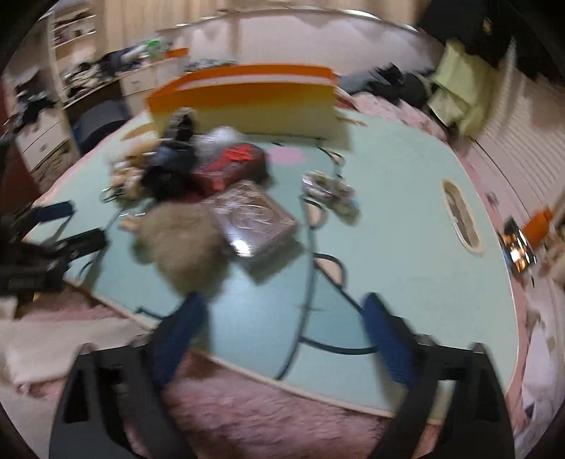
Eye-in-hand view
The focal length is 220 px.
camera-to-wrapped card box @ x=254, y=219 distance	0.13 m.
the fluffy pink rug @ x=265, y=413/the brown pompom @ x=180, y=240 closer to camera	The fluffy pink rug.
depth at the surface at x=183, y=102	0.20 m.
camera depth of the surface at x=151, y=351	0.06 m.
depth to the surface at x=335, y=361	0.10 m.
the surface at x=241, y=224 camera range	0.13 m.
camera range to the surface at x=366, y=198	0.17 m.
